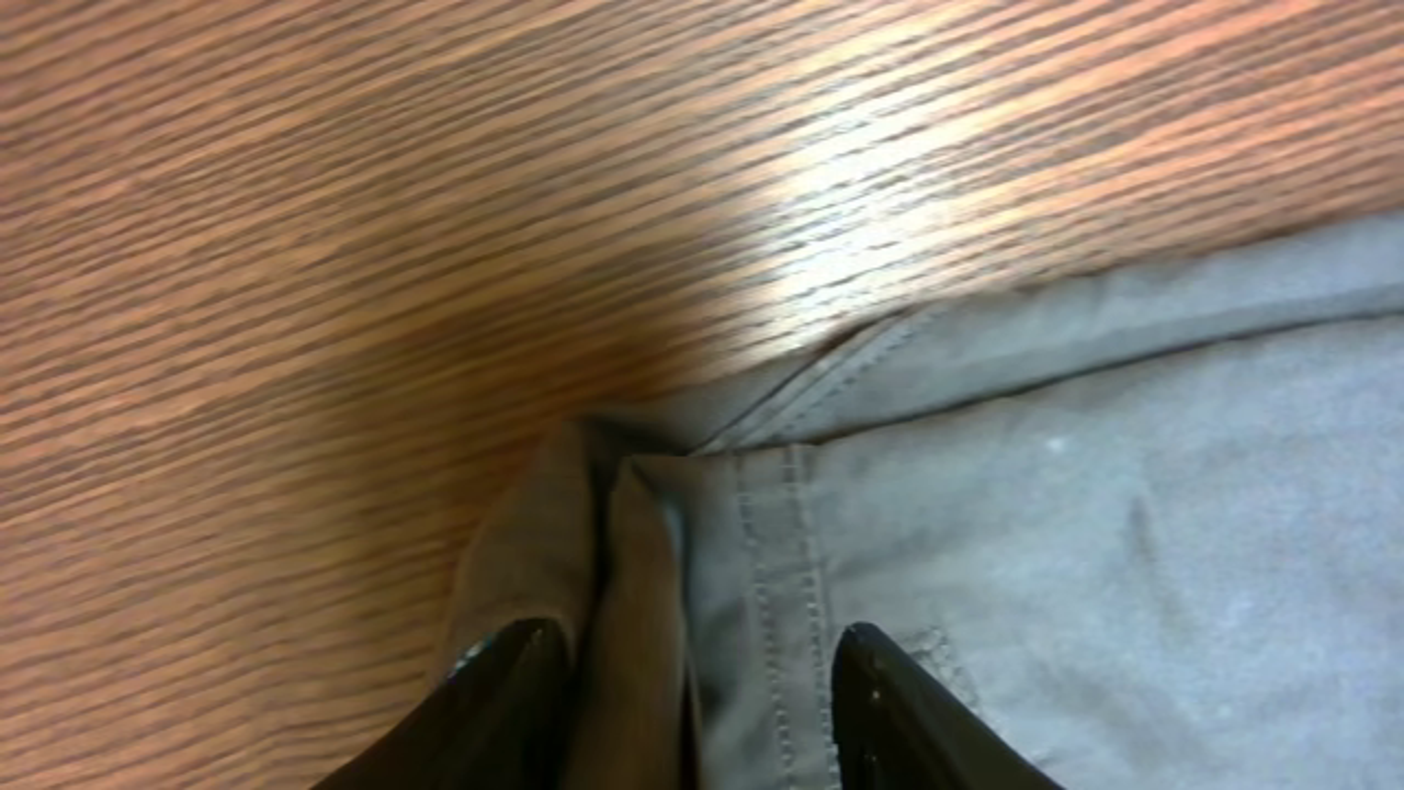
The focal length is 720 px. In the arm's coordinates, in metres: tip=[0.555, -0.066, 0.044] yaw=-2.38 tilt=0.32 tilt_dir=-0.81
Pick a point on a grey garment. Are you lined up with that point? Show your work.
Grey garment: at (1069, 479)
Spot straight below the gripper: (699, 544)
Gap right in the image ≈ 0.070 m
Gap up in the image ≈ 0.013 m
Image right, in the arm's axes = (cos(yaw), sin(yaw)) = (cos(-2.38), sin(-2.38)) = (-0.724, -0.690)
Image up, in the arm's axes = (-sin(yaw), cos(yaw)) = (0.690, -0.724)
Move = gap right × image right + gap up × image up = 0.070 × (-0.724, -0.690) + 0.013 × (0.690, -0.724) = (-0.042, -0.058) m
Target = tip + move = (0.555, -0.066) + (-0.042, -0.058) = (0.513, -0.124) m
Length of the move = √((-0.042)² + (-0.058)²) = 0.072 m
Lined up (within 0.02 m)? 0.072 ≥ 0.02, so no
